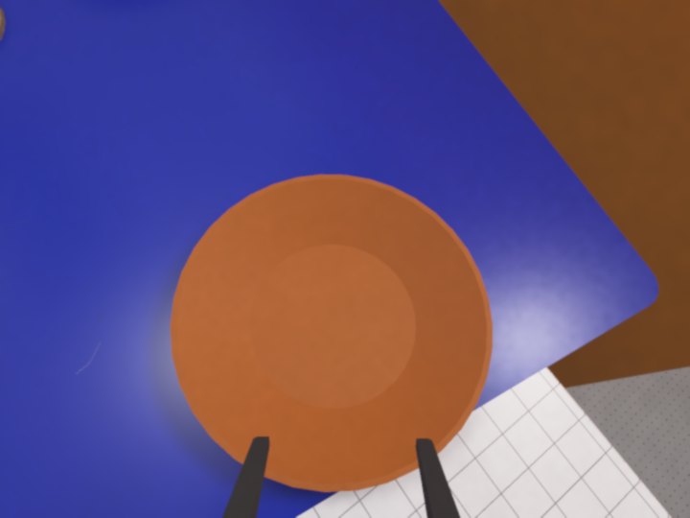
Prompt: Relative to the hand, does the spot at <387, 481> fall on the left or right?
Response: I'd say right.

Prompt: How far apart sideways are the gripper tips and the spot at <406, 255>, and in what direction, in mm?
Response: Looks like 35 mm to the right.

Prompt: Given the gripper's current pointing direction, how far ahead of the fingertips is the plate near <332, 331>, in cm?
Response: 9.6 cm or so.

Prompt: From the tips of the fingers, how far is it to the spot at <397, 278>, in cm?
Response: 12.5 cm away.

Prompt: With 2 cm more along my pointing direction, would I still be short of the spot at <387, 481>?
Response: Yes.

